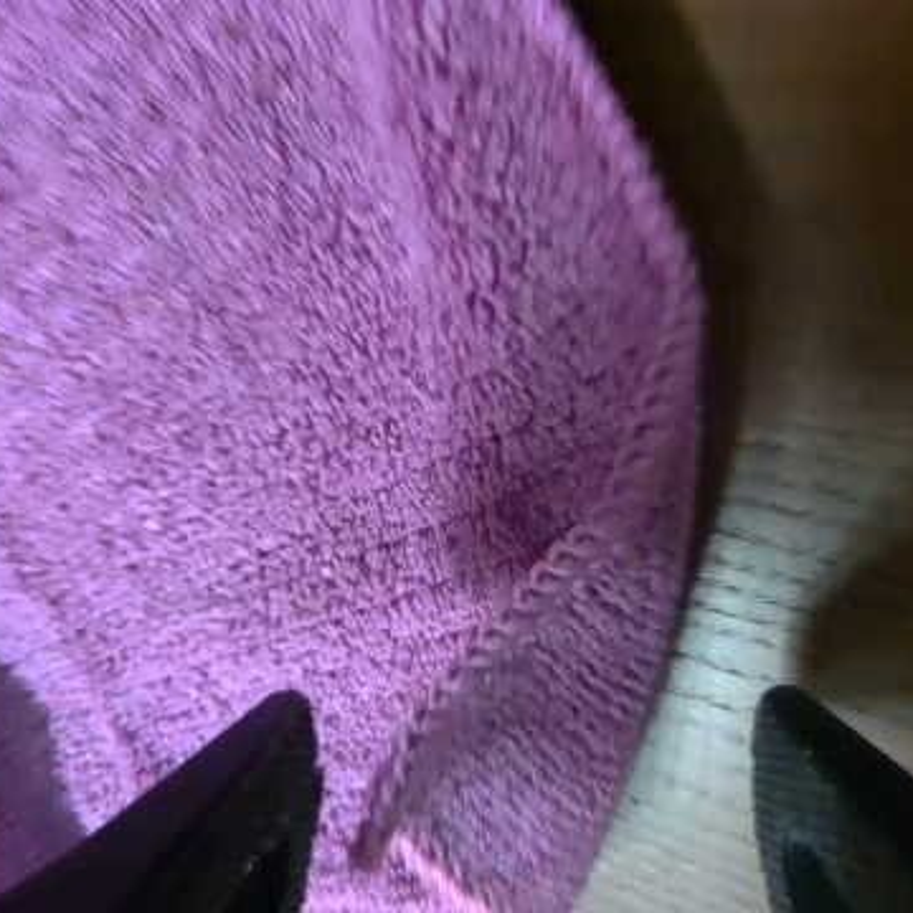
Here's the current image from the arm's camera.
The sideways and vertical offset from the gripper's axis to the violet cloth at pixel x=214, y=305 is 4.3 cm to the left and 4.3 cm up.
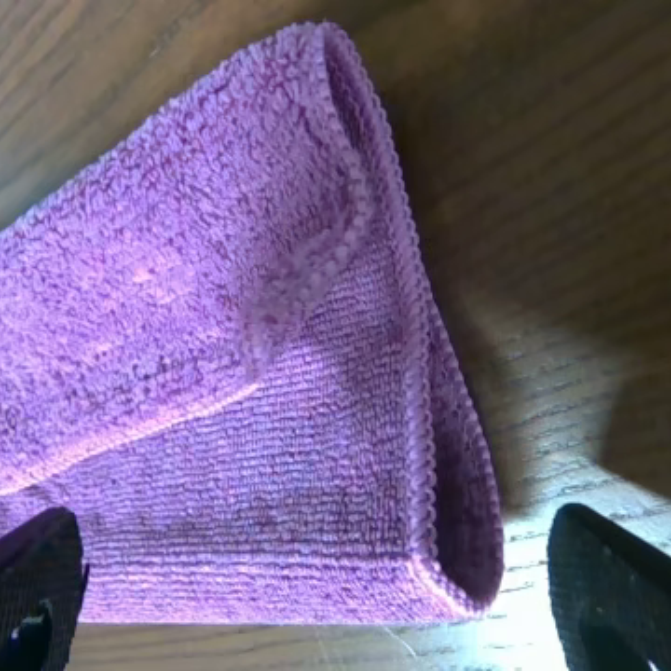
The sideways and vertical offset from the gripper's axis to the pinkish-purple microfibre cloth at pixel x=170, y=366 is 3.3 cm to the left and 0.4 cm up.
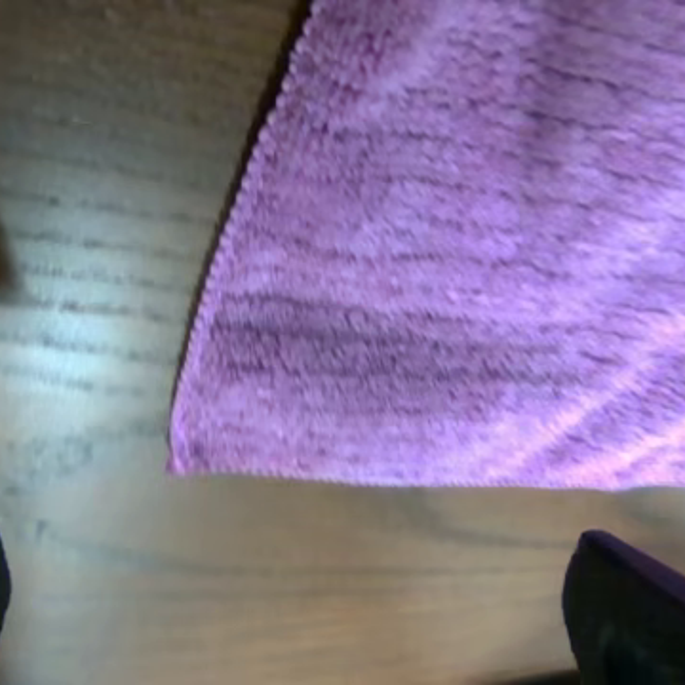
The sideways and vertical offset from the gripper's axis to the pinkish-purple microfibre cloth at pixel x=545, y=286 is 6.2 cm to the right and 2.1 cm up.
